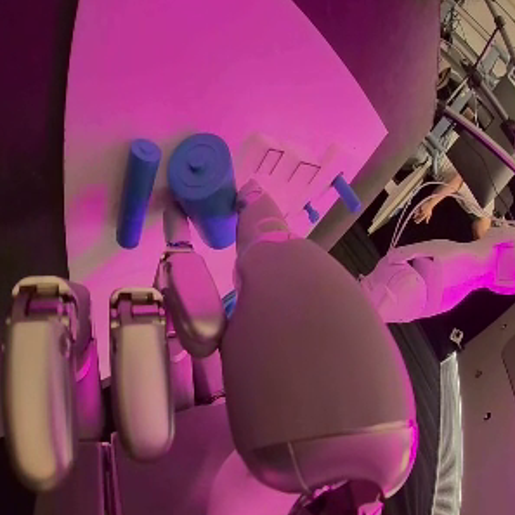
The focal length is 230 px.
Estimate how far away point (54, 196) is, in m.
0.091
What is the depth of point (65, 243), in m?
0.111
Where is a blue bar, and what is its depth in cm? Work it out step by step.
Position in the image: (137, 191)
Endpoints: (125, 246), (147, 141)
Size in pixels = sqrt((147 - 125)^2 + (246 - 141)^2) = 107 px
True size: about 4.9 cm
Depth = focal length * true size / size in pixels = 230 * 4.9 / 107 = 10.5 cm
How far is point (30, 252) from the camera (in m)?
0.099
